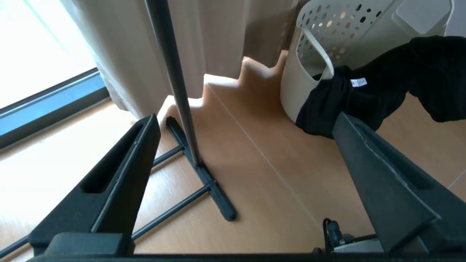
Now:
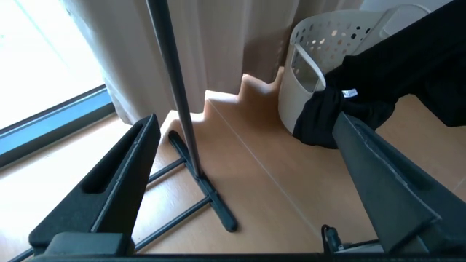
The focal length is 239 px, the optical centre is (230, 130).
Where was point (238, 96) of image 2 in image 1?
[238, 80]
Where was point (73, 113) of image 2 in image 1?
[66, 97]
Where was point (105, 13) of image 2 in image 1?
out of view
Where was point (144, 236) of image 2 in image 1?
[142, 225]
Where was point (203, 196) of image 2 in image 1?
[202, 184]
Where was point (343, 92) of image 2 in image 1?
[351, 81]
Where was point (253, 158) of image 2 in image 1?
[253, 146]
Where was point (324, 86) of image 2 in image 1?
[332, 75]
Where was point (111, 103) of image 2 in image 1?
[104, 88]
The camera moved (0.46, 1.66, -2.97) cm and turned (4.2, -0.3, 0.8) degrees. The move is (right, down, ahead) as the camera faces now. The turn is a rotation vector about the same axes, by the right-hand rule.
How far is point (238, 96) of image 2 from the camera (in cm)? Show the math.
Match in image 1: (238, 80)
Lens distortion: small
Corrected for the turn = (238, 80) rotated by (-4.2, 0.3, -0.8) degrees = (239, 98)
Disparity in y = 98 - 96 = 2 px, too small to triangulate
Depth by eye ~ 101.6 cm
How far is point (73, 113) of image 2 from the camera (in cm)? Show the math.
Match in image 1: (66, 97)
Lens distortion: small
Corrected for the turn = (66, 97) rotated by (-4.2, 0.3, -0.8) degrees = (69, 117)
Disparity in x = 69 - 73 = -4 px, too small to triangulate
Depth by eye ~ 87.7 cm
